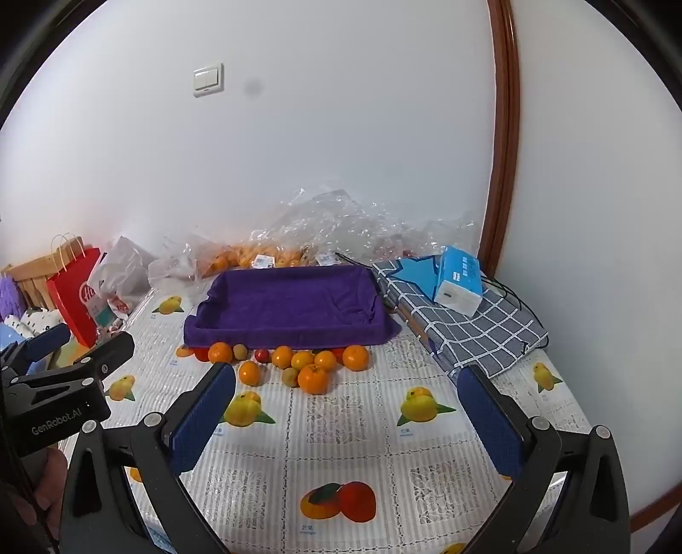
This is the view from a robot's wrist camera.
### Figure out whether pixel x=276, y=359 or pixel x=315, y=468 is nearer the camera.
Pixel x=315, y=468.

### What is the depth value of pixel x=373, y=307? (in m)
About 0.470 metres.

### What's the range from the camera to pixel x=453, y=300? (in m)
About 0.471 metres.

### Estimate how far from the lens pixel x=149, y=391 is. (in m)
About 0.315 metres.

### Is pixel x=489, y=490 in front of pixel x=552, y=163, as seen from the camera? Return a boolean.
True

### Could you tell me how far apart pixel x=373, y=307 and pixel x=149, y=391 really are? (in m)
About 0.421 metres.

